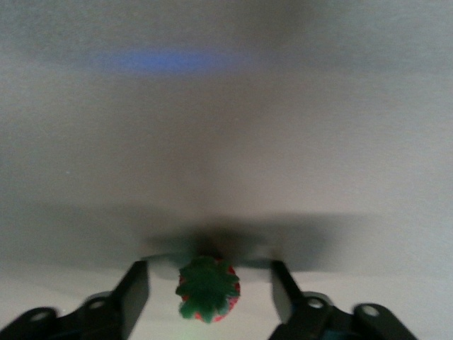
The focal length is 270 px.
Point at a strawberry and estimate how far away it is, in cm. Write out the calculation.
Location: (208, 288)
Opposite edges: (179, 284), (239, 295)
Size in the image = √((239 − 179)² + (295 − 284)²) = 61 px
Actual size ≈ 3.0 cm
Distance from the camera = focal length × actual size / size in the image = 270 × 3.0 / 61 = 13.3 cm
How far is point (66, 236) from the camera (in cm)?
14.4
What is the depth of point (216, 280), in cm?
13.2
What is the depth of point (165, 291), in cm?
17.2
